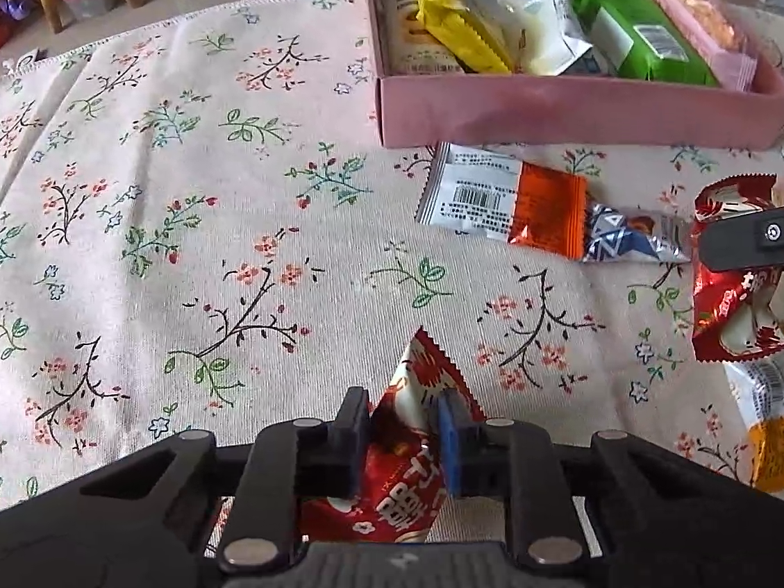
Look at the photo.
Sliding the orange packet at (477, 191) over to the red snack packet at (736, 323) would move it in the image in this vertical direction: down.
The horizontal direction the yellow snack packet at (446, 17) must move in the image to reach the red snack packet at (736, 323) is right.
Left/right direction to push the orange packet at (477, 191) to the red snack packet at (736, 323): right.
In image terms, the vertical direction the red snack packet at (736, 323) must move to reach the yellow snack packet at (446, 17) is up.
